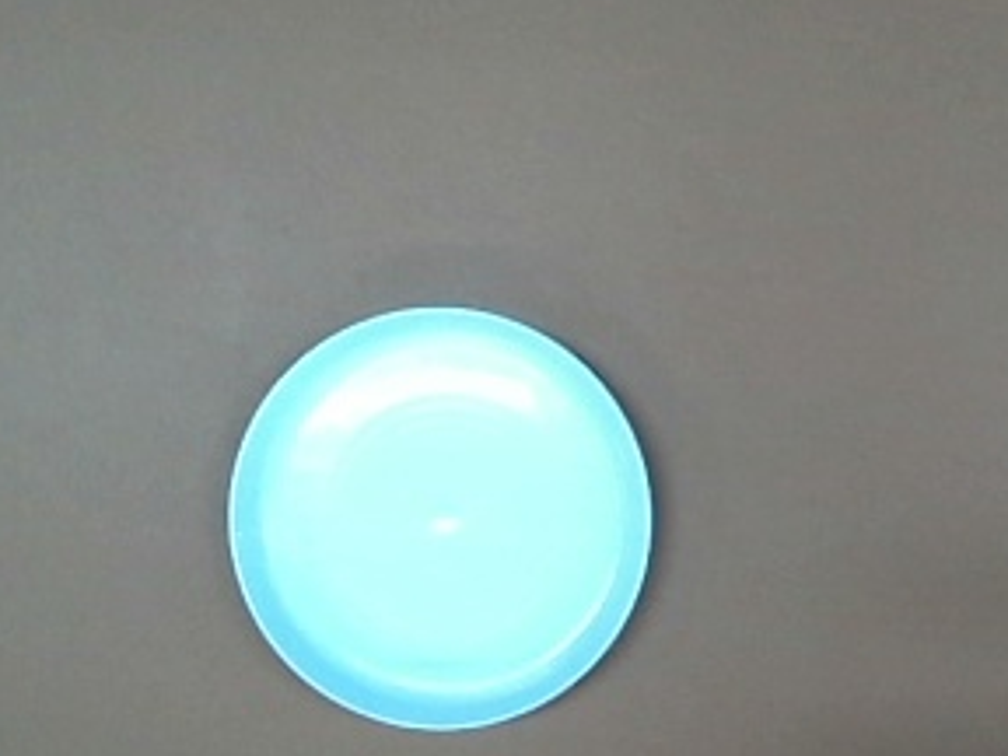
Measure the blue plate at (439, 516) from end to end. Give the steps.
Real span ≈ 18.7 cm
Opposite edges: (229, 519), (652, 519)
Apparent span = 652 - 229 = 423 px
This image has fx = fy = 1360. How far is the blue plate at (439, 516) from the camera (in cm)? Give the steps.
Depth = focal length × real span / apparent span = 1360 × 18.7 / 423 = 60.1 cm
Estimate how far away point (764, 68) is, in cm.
60.6
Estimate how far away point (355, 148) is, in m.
0.607
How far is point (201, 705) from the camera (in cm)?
61.7
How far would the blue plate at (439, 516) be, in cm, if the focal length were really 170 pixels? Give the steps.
Depth = focal length × real span / apparent span = 170 × 18.7 / 423 = 7.5 cm
